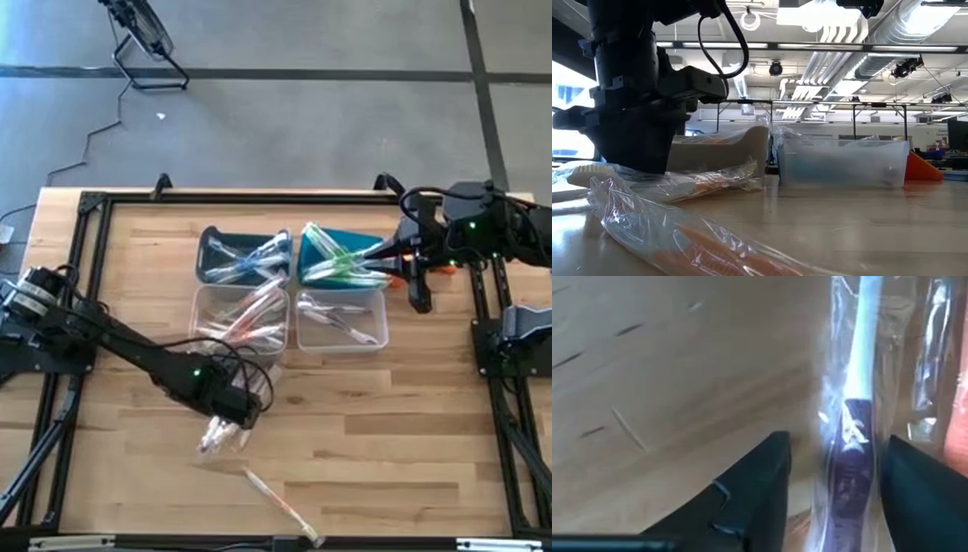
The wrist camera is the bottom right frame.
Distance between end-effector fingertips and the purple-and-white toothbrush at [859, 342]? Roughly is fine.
About 3 centimetres

